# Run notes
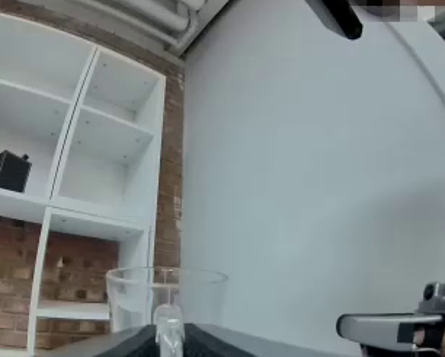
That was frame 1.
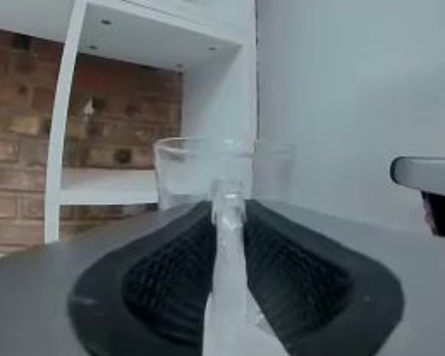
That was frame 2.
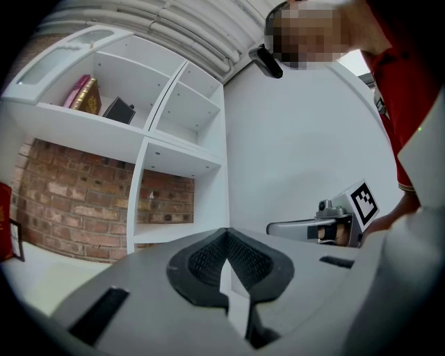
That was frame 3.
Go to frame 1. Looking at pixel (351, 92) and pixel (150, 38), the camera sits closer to pixel (351, 92).
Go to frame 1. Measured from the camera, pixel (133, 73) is 84.2 cm away.
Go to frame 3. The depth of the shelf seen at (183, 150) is 30.5 cm.
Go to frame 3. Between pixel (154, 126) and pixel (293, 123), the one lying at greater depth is pixel (293, 123).
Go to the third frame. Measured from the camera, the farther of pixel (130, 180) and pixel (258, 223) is pixel (258, 223).
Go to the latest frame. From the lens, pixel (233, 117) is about 100.5 cm away.
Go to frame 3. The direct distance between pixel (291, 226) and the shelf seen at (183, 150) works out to 32.3 cm.
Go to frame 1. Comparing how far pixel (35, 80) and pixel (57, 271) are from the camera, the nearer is pixel (57, 271).
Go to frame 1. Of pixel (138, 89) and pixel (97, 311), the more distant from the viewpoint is pixel (138, 89).
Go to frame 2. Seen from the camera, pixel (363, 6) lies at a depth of 54.0 cm.
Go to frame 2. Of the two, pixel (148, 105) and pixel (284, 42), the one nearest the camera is pixel (148, 105).
